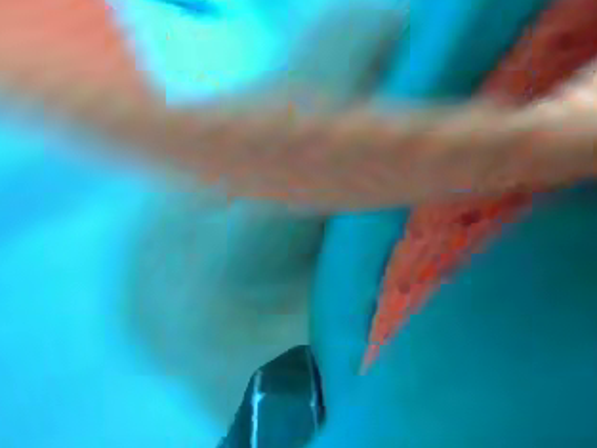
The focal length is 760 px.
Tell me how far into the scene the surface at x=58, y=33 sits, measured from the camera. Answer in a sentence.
The estimated depth of the surface at x=58, y=33 from the camera is 0.07 m.
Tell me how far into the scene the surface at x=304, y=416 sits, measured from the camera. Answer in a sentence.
The estimated depth of the surface at x=304, y=416 from the camera is 0.07 m.
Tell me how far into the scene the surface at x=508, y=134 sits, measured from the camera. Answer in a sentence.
The estimated depth of the surface at x=508, y=134 from the camera is 0.07 m.
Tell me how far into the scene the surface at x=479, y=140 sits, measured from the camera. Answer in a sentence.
The estimated depth of the surface at x=479, y=140 from the camera is 0.07 m.
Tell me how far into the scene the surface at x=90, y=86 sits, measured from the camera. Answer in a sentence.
The estimated depth of the surface at x=90, y=86 from the camera is 0.07 m.
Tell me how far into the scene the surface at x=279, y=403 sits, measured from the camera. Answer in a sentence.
The estimated depth of the surface at x=279, y=403 from the camera is 0.08 m.
